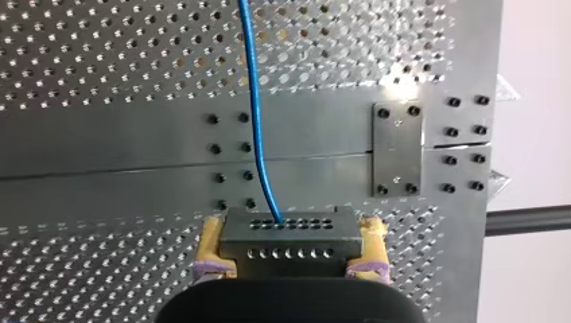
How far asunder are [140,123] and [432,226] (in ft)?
1.06

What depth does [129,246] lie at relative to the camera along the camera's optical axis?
0.43 meters

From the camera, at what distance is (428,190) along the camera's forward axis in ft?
1.42

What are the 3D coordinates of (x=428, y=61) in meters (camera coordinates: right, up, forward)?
(0.138, 0.109, 0.396)

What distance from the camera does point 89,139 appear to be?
0.40 meters

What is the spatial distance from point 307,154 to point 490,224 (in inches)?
9.49

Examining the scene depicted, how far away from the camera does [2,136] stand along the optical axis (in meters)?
0.39

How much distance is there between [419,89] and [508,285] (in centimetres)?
29.8

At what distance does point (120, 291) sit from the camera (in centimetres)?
44.5

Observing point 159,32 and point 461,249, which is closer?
point 159,32

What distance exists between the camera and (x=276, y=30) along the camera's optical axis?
1.252ft

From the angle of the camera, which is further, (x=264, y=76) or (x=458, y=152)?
(x=458, y=152)

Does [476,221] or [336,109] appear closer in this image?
[336,109]

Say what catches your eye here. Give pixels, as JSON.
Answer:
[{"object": "cable", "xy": [255, 101]}, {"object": "black connector block", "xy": [290, 237]}]

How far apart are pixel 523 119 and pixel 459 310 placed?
0.23 meters

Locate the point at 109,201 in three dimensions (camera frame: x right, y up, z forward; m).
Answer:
(-0.182, -0.029, 0.417)

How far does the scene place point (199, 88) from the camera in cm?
39.2

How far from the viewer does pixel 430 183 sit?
429 mm
